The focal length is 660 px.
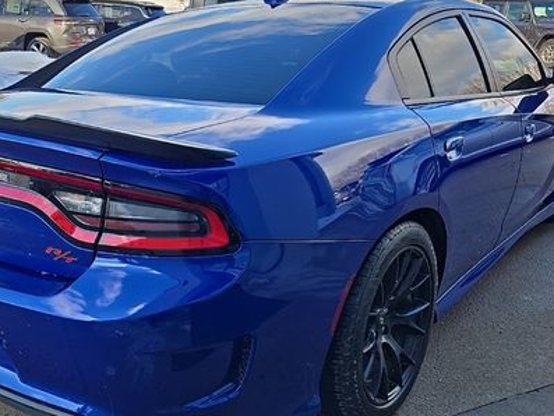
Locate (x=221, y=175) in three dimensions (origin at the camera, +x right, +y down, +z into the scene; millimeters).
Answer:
(-144, -84, 1689)

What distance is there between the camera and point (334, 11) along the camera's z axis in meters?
2.90

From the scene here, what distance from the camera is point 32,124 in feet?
5.74

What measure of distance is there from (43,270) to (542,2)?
20.4m

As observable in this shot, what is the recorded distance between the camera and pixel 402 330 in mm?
2613

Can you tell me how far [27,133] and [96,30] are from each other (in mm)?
14477

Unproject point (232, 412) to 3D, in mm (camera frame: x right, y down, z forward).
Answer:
(-125, 575, 1821)

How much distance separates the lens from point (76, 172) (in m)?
1.67

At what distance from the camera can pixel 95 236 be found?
1.69 metres

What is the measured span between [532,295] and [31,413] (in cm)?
294

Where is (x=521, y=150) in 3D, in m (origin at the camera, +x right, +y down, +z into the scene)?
(1.25, -0.29, 3.46)

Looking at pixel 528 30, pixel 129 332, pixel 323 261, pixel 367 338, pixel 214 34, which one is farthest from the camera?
pixel 528 30

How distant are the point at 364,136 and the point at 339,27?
2.23 ft

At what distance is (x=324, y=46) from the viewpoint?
8.29 ft

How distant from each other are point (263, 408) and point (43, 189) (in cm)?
88

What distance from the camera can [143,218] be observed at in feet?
5.45

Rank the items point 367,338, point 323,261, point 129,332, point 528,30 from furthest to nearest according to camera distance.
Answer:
point 528,30
point 367,338
point 323,261
point 129,332

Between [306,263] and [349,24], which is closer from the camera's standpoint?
[306,263]

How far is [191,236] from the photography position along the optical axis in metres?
1.67

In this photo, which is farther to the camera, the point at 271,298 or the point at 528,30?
the point at 528,30

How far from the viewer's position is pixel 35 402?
1.78m

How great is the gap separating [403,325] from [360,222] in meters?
0.69

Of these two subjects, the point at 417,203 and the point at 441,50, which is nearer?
the point at 417,203
